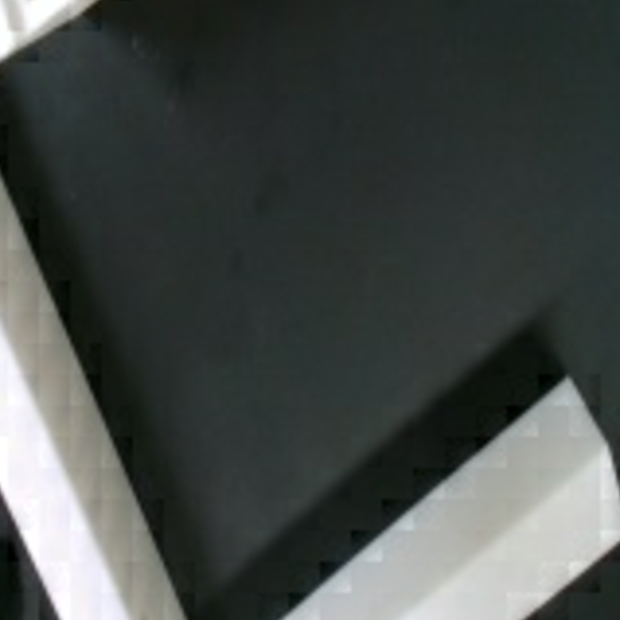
Query: Which of the spot at 204,29 and the spot at 430,516 is the camera farther from? Use a full sentence.
Result: Between the spot at 204,29 and the spot at 430,516, the more distant from the lens is the spot at 430,516.
Query: So is the spot at 173,364 further from the camera than 6 in, would you say?
Result: yes
Query: What is the depth value of the spot at 403,107? No need to be exact. Use a full sentence.
Result: The depth at the spot at 403,107 is 8 in.
Query: Estimate the camera's range to the spot at 185,450. No need to be exact. Use a full sentence.
Result: By my estimate, the spot at 185,450 is 9 in from the camera.
Query: Give me the range from the camera to the spot at 247,434. No need to be exact. Use a full sentence.
Result: The distance between the camera and the spot at 247,434 comes out to 9 in.
Query: If you measured straight from the spot at 173,364 to the spot at 204,29 with a ruler, what would you get? No need to be exact. Use a full sentence.
Result: From the spot at 173,364 to the spot at 204,29 it is 3 in.
Query: Distance of the spot at 524,567 from camera < 11 in?
Result: yes
